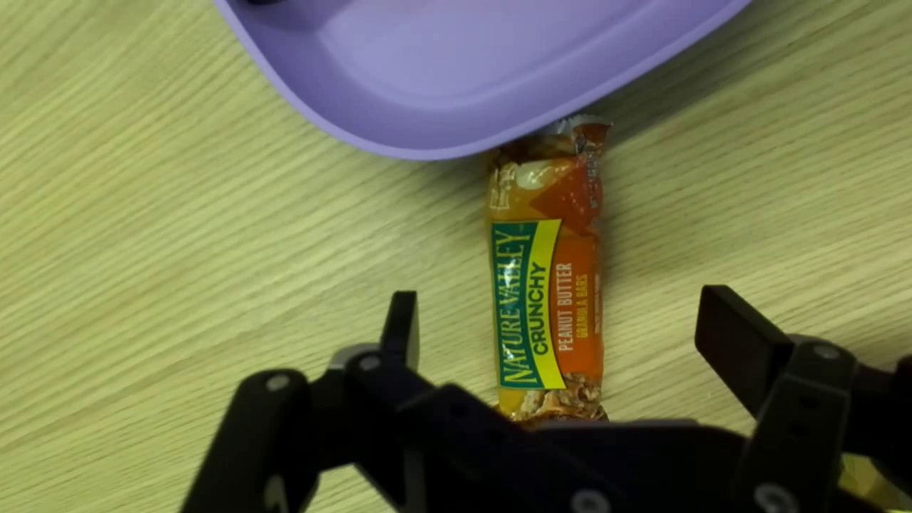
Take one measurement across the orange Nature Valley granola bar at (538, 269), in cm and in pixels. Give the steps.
Physical size ≈ 3.9 cm
Edges: (492, 269), (598, 271)
Size in pixels = √((598 - 492)² + (271 - 269)²) = 106 px
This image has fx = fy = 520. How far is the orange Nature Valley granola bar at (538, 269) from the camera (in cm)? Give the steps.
Distance = focal length · physical size / size in pixels = 520 · 3.9 / 106 = 19.1 cm
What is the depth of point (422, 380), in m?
0.109
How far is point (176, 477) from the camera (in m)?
0.267
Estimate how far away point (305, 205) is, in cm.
21.6
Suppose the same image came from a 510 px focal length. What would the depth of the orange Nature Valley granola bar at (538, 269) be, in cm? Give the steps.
Distance = focal length · physical size / size in pixels = 510 · 3.9 / 106 = 18.8 cm
